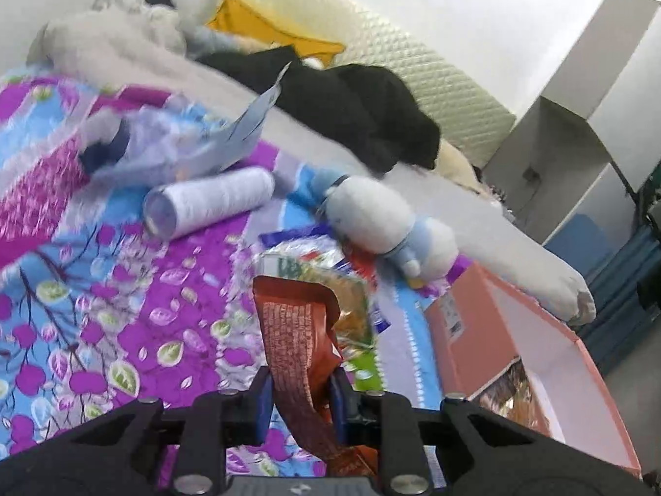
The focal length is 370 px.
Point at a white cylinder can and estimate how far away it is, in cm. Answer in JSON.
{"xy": [210, 200], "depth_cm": 38.8}
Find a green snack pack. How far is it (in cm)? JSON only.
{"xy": [317, 270], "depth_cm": 43.4}
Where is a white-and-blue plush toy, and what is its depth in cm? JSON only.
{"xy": [391, 227], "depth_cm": 51.2}
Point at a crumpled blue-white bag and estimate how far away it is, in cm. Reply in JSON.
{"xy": [186, 139], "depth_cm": 42.3}
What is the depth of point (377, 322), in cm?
45.7
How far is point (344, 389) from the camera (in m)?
0.121
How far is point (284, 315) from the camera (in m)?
0.154
